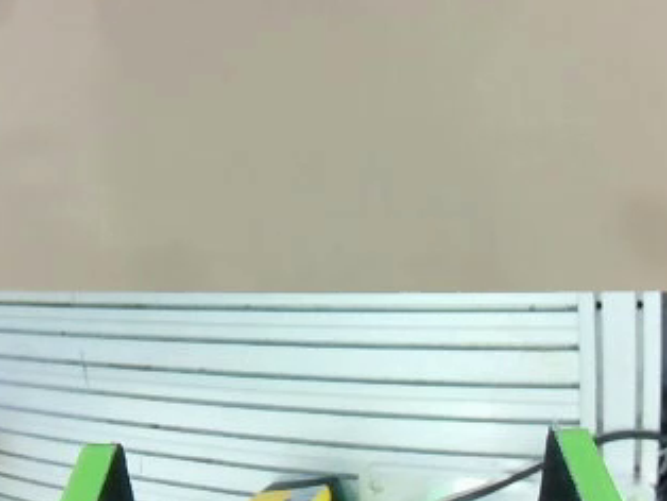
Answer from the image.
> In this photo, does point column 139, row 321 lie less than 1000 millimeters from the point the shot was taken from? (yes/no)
Yes
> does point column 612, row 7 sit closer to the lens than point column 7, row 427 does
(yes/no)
Yes
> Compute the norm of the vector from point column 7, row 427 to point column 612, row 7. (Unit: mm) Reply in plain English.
The distance is about 756 millimeters.
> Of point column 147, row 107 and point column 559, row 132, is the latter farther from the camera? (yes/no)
No
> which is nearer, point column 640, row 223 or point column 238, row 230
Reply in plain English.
It's point column 640, row 223.
